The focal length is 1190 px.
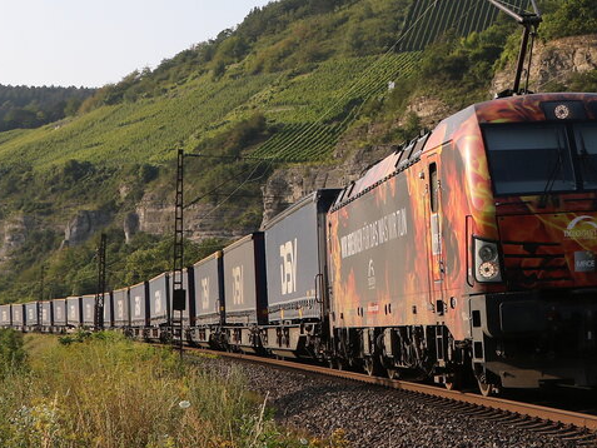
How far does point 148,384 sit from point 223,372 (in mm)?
9543

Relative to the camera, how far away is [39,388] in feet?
44.3

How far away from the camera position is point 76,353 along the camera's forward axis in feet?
67.7

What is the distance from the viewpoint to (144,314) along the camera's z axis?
5406cm

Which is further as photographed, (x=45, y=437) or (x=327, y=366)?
(x=327, y=366)

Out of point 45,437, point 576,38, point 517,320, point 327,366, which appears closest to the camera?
point 45,437

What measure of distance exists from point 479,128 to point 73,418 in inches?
232

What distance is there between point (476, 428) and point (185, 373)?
243 inches

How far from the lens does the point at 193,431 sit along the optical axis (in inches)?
360

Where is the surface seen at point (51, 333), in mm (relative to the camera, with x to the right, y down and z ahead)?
(-13599, 5985, 67366)

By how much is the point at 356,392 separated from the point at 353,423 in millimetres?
3783

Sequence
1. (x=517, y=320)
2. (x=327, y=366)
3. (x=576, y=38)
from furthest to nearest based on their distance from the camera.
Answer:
(x=576, y=38) > (x=327, y=366) > (x=517, y=320)

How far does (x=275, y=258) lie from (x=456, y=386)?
1297 cm

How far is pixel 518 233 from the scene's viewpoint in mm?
13014

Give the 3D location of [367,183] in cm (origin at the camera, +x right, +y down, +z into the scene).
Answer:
(112, -66, 1936)

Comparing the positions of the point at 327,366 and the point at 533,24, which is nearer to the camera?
the point at 533,24

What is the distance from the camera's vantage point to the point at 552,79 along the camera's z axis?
66.4 m

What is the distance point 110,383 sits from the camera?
1251cm

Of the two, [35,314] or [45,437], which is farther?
[35,314]

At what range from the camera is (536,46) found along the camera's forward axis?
227ft

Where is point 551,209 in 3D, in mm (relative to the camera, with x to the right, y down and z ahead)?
(2801, -158, 13099)

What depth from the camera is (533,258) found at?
1302cm

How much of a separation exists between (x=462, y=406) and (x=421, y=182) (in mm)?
2845
